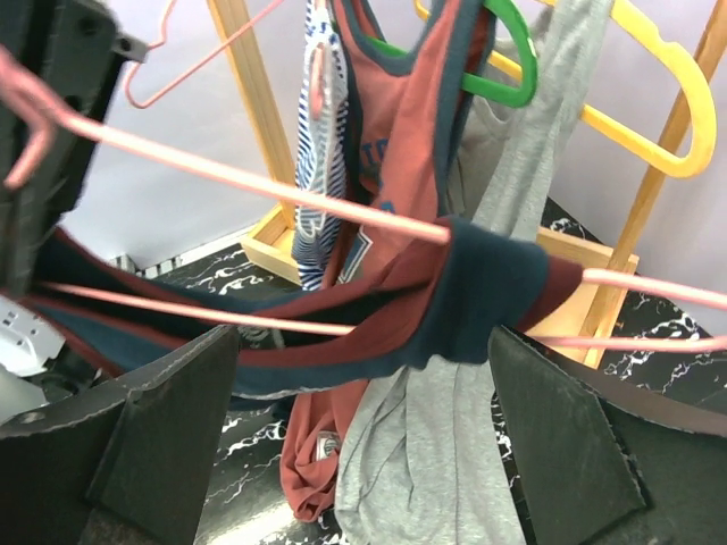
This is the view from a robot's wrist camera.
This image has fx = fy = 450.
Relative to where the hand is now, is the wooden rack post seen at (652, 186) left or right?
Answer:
Right.
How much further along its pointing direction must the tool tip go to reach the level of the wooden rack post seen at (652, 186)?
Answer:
23.7 centimetres.
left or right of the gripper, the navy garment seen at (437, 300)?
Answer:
Right.
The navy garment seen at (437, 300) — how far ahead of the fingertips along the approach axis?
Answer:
0.7 centimetres.
